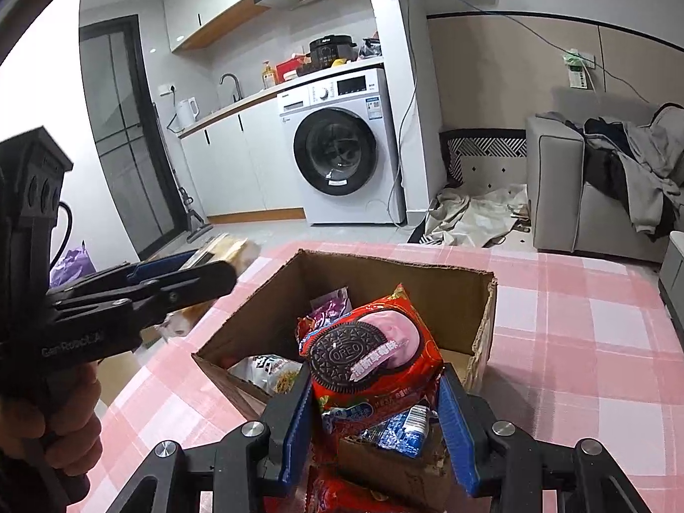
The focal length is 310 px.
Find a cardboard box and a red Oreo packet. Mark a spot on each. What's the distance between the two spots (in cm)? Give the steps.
Cardboard box: pixel (455, 301), depth: about 28.3 cm
Red Oreo packet: pixel (375, 361), depth: about 10.2 cm
Difference across the image: about 7.6 cm
Depth difference = 28.3 - 10.2 = 18.1 cm
Distance = sqrt(difference across the image^2 + depth difference^2) = sqrt(7.6^2 + 18.1^2) = 19.6 cm
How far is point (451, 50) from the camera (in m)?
1.47
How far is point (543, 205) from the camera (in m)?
1.22
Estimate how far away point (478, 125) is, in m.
1.75
